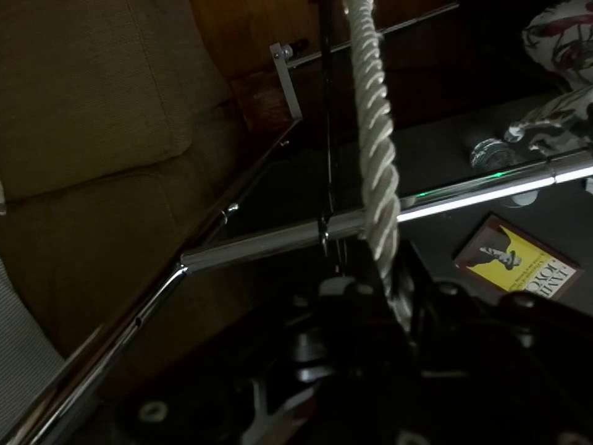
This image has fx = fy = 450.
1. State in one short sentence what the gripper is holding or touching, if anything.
The gripper appears to be at the lower end of a twisted white rope, but it is too dark there to tell whether it is gripping it.
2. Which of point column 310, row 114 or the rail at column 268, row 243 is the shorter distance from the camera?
I'd say the rail at column 268, row 243.
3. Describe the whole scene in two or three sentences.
A dim indoor scene shows a frame of shiny metal tubes with a twisted white rope running down toward a dark gripper. Brown cushioned upholstery is on the left, and a book with a yellow and dark red cover lies on a dark surface to the right. A small clear glass-like object and some patterned fabric are near the upper right.
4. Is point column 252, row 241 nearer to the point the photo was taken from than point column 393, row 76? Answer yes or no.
Yes.
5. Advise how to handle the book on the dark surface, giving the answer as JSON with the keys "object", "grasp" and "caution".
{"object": "book", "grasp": "pinch the closed covers together along one edge", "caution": "keep it closed and avoid hitting the metal tube beside it"}
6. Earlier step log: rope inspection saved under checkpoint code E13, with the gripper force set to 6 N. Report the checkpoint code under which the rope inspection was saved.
Checkpoint code E13
